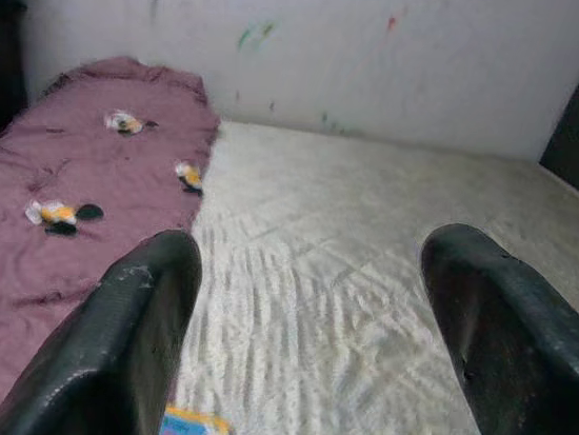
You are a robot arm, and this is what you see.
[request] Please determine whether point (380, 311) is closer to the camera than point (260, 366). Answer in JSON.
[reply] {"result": false}
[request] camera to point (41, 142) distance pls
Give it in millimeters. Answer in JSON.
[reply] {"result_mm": 954}
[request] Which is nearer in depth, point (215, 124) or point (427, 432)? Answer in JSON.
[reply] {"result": "point (427, 432)"}
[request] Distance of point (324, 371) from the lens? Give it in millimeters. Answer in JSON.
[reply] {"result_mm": 580}
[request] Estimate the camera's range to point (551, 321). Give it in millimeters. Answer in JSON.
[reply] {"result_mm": 63}
